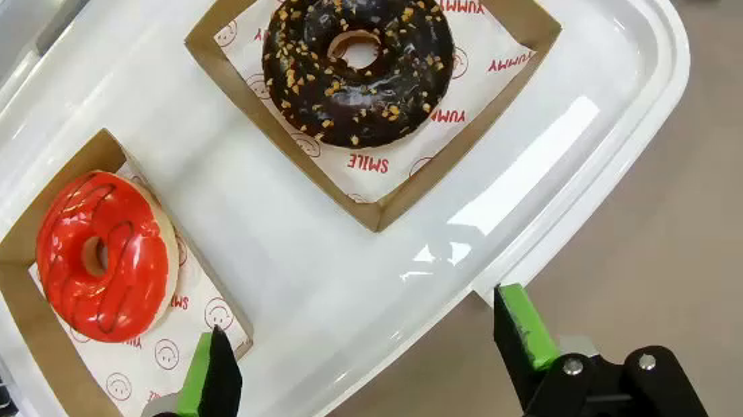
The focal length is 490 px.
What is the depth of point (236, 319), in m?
0.240
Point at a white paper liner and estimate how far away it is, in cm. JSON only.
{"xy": [490, 57], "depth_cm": 23.7}
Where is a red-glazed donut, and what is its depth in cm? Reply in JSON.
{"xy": [101, 207], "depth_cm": 24.0}
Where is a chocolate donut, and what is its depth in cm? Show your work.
Position in the image: (349, 106)
Edges: (263, 57), (452, 57)
Span in the image = 452 - 263 = 189 px
Actual span ≈ 9.1 cm
Depth = focal length * actual span / span in the image = 490 * 9.1 / 189 = 23.6 cm
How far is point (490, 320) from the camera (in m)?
0.226
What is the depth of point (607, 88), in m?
0.219
